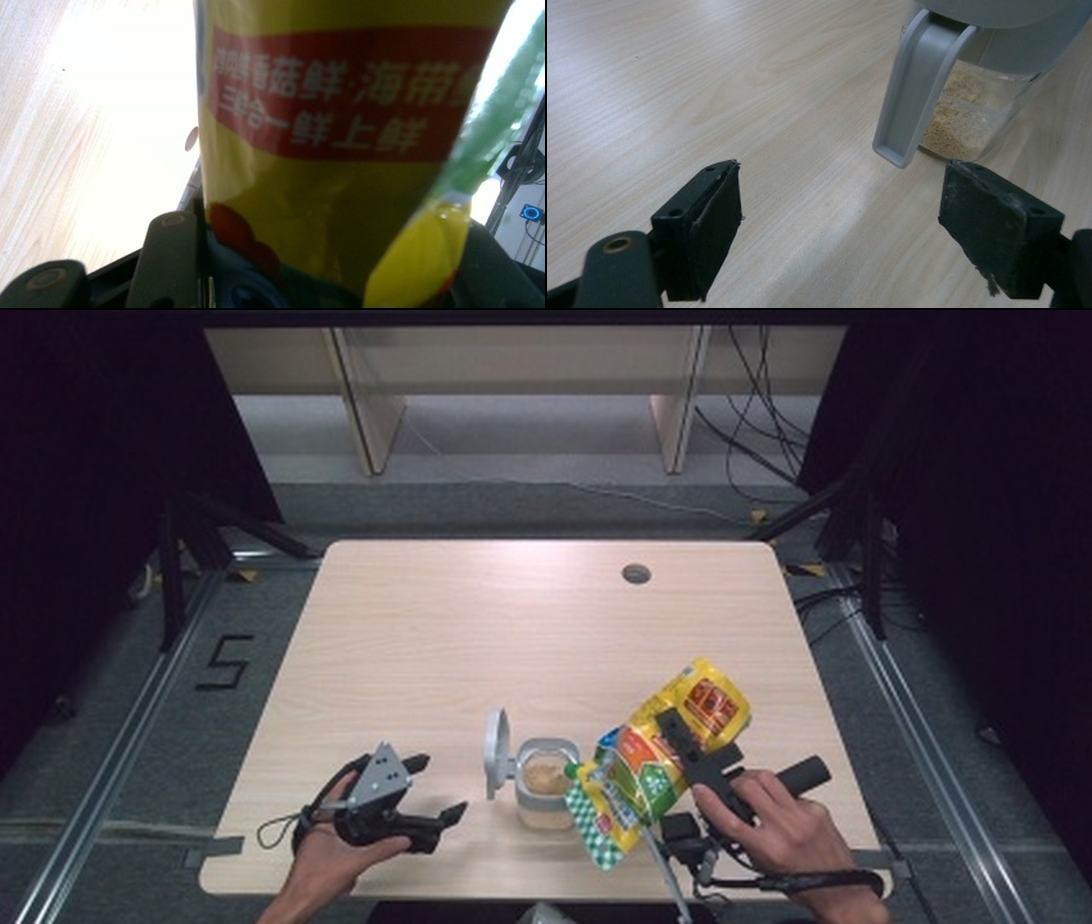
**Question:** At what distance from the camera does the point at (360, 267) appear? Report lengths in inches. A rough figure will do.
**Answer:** About 2 inches.

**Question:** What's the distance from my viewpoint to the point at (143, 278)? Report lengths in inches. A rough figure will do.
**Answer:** About 2 inches.

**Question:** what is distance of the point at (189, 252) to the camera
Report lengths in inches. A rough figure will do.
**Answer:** About 3 inches.

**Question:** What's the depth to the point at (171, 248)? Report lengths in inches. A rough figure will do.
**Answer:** About 3 inches.

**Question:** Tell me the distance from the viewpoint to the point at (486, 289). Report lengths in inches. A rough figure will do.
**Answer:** About 2 inches.

